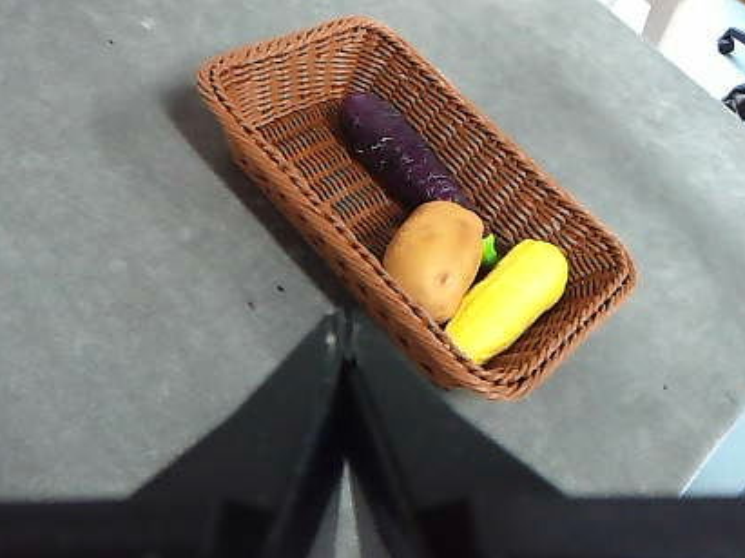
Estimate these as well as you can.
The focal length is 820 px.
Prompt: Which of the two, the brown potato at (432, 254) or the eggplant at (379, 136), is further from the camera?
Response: eggplant

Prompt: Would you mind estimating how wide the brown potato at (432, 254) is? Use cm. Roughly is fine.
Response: 6

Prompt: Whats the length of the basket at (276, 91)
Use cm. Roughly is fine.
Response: 29

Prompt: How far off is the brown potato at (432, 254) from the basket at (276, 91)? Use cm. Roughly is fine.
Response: 18

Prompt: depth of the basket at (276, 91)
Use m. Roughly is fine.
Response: 0.60

